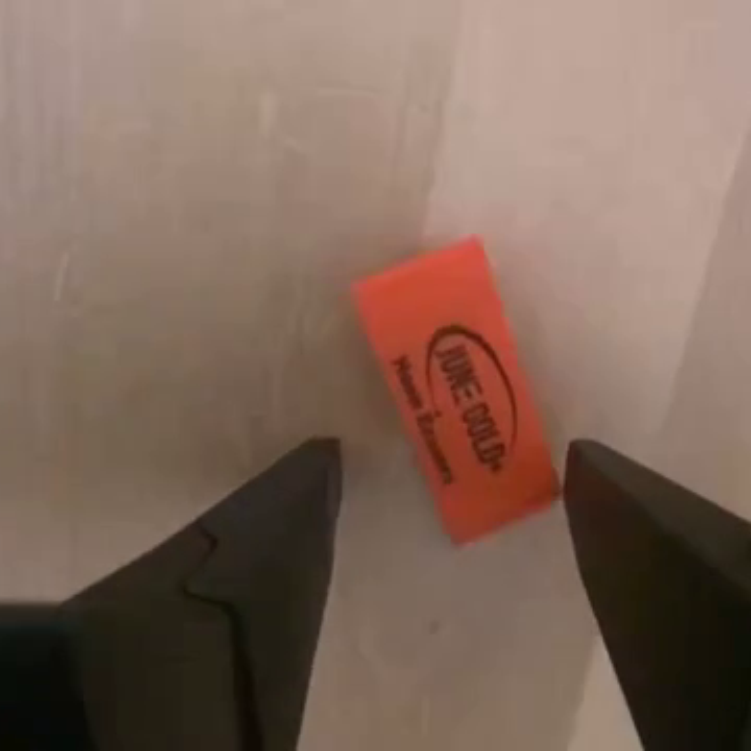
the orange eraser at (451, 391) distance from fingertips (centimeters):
1.9
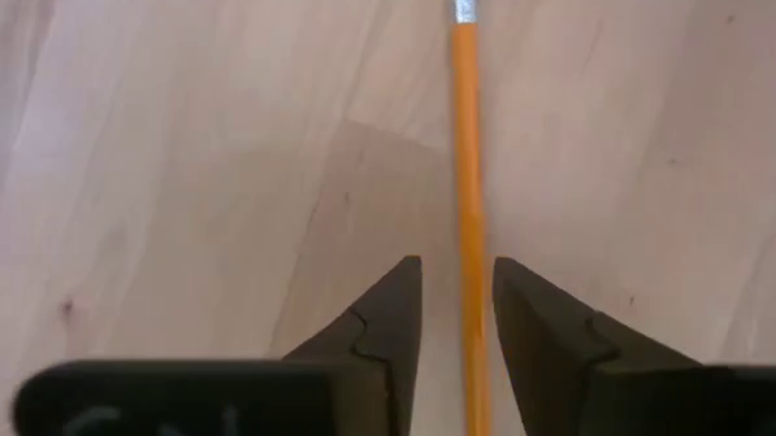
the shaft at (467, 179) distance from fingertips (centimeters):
3.7
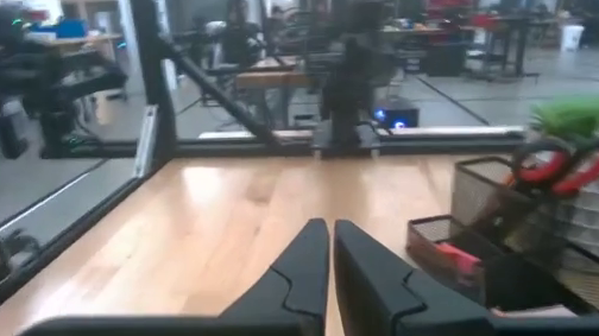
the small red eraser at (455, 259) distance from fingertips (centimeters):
30.1
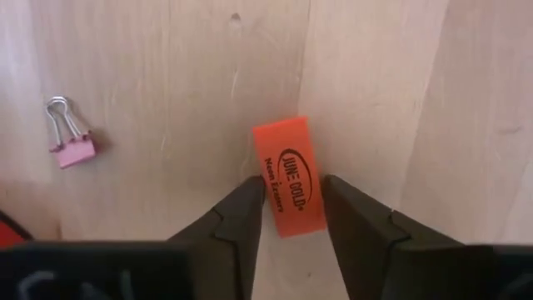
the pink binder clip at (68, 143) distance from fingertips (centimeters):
8.6
